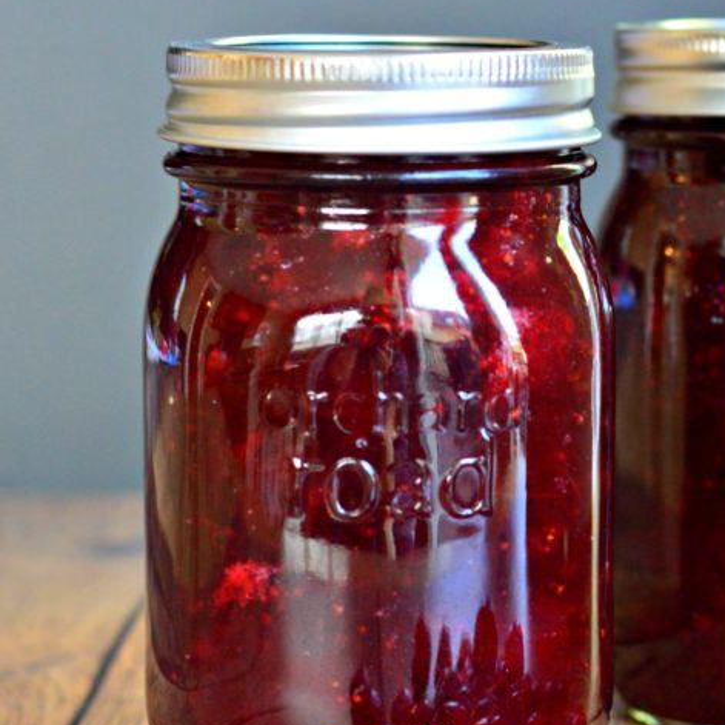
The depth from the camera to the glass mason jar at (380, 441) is 492mm.
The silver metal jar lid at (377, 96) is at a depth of 486mm.
